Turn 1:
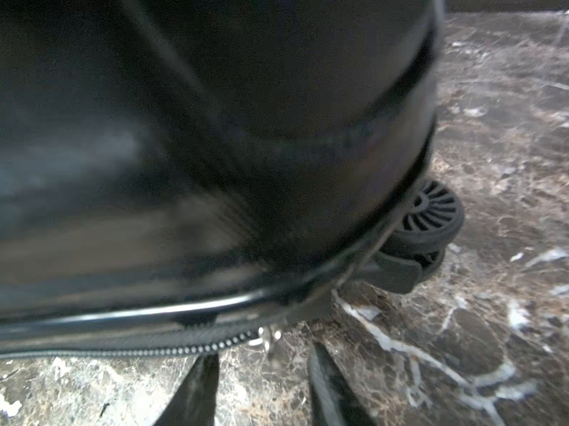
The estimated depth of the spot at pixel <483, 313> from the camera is 147 mm.
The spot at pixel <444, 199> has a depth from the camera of 138 mm.
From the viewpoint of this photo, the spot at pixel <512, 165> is 198 mm away.
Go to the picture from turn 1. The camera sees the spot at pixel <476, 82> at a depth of 254 mm.
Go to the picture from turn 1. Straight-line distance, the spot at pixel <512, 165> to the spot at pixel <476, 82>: 102 mm.
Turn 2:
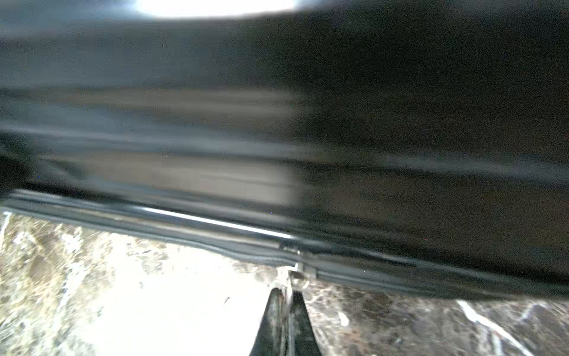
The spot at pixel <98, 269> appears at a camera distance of 192 mm.
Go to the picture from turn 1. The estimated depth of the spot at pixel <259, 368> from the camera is 144 mm.
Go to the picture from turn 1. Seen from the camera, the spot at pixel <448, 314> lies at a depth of 149 mm.
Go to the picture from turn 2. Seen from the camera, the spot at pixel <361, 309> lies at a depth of 151 mm.
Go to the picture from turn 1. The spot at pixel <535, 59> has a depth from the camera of 258 mm.
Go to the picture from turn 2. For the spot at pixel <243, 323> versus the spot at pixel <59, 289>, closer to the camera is the spot at pixel <243, 323>.
